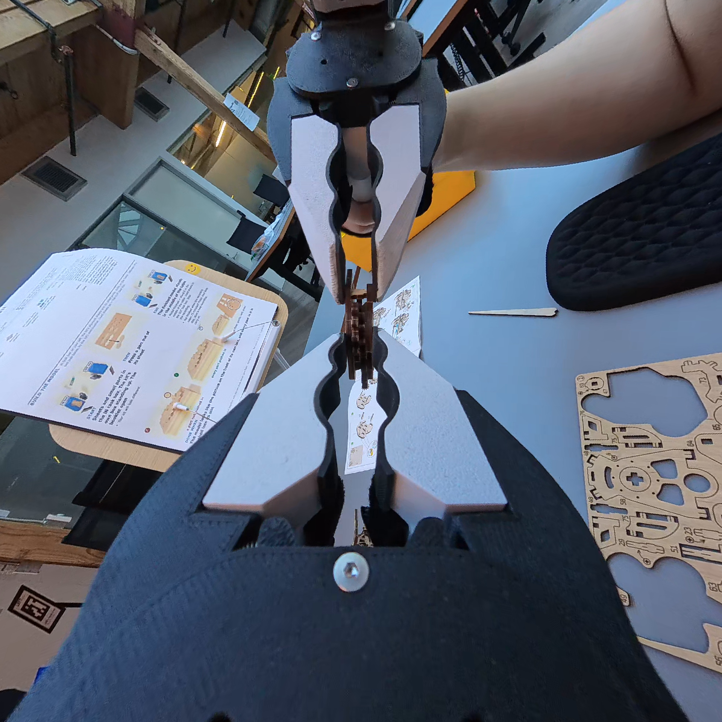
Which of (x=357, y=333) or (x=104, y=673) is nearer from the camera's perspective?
(x=104, y=673)

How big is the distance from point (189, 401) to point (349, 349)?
1.326 feet

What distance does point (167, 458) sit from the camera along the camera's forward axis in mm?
416

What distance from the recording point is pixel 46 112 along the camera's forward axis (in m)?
3.632

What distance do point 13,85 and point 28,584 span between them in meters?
4.593

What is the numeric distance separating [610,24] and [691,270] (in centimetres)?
19.8

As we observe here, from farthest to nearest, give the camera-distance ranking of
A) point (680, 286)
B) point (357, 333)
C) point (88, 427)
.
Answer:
point (88, 427) → point (680, 286) → point (357, 333)

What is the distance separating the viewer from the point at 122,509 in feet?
3.349

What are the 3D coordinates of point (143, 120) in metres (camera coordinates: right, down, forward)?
(-3.194, -3.542, 4.455)

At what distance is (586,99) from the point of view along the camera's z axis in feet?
0.789

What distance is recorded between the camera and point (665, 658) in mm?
157

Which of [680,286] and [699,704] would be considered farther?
[680,286]

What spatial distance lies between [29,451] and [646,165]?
4.633 meters

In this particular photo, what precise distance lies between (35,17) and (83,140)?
1.397m

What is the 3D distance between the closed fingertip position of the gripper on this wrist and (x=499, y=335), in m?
0.232

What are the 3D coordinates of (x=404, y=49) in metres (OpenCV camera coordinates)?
(0.022, -0.162, 0.158)

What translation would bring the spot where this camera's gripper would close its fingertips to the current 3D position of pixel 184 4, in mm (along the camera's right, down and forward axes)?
(-2542, -5127, 4218)

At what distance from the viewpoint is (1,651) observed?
2.754 metres

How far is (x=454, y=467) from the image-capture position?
0.072 meters

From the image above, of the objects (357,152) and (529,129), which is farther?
(529,129)

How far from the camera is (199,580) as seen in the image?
0.162ft

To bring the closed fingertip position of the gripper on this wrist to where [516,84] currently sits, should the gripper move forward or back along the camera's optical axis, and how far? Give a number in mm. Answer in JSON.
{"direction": "forward", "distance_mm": 88}

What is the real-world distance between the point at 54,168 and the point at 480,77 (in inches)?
187.11

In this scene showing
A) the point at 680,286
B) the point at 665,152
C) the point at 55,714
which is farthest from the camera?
the point at 665,152

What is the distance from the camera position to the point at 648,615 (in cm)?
16.8

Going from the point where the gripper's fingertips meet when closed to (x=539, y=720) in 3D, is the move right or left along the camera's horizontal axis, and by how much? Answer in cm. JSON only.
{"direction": "right", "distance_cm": 2.2}

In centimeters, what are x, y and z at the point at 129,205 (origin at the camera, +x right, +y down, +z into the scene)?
(-317.1, -213.2, 414.4)
